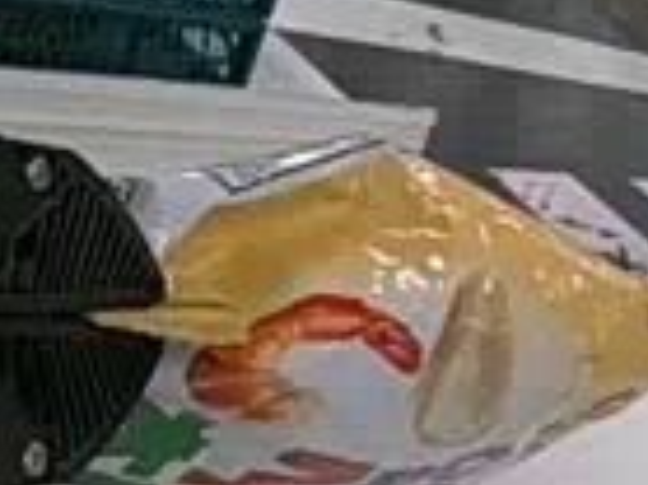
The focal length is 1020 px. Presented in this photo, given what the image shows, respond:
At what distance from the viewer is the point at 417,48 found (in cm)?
385.9

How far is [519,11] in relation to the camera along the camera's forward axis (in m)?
5.09

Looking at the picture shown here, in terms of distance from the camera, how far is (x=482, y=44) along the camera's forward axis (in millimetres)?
4267

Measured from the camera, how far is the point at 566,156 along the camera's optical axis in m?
3.45

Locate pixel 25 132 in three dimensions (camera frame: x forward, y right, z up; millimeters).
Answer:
(591, -160, 59)

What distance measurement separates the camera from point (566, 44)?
16.077 ft

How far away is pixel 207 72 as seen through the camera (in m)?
0.71

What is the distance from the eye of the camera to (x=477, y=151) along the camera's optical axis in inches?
124.07

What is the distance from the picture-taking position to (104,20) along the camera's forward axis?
63.0 cm

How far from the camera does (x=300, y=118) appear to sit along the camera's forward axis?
69.5 centimetres

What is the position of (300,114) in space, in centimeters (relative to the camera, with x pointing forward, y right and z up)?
(69.3, -1.3, 8.5)
